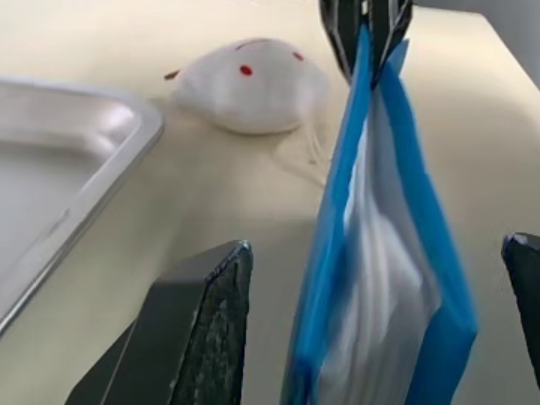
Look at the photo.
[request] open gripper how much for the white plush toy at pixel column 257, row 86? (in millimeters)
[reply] 53 mm
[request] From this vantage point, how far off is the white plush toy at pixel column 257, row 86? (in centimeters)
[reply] 31.6 cm
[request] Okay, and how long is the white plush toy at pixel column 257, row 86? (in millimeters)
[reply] 87 mm
